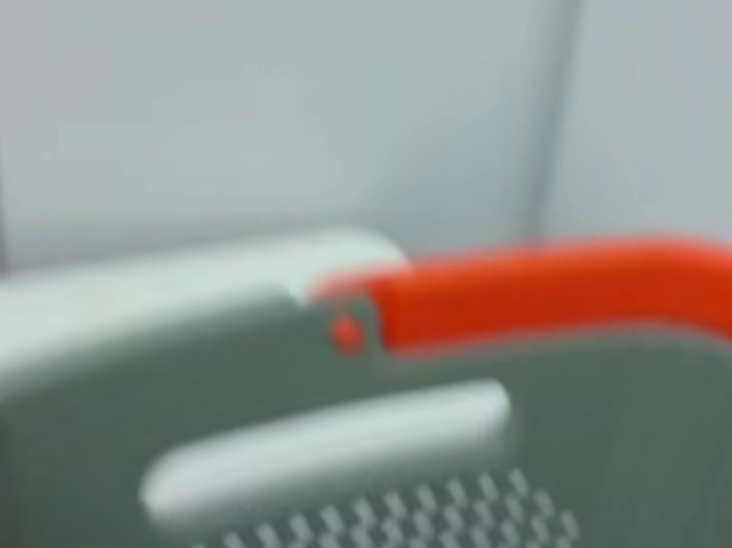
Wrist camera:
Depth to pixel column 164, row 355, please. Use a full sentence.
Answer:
Measured from the camera, pixel column 164, row 355 is 344mm away.
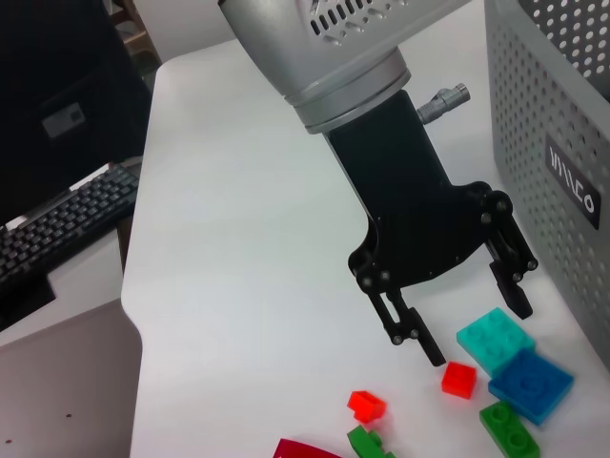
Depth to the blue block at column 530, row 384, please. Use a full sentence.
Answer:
Measured from the camera, the blue block at column 530, row 384 is 308mm away.
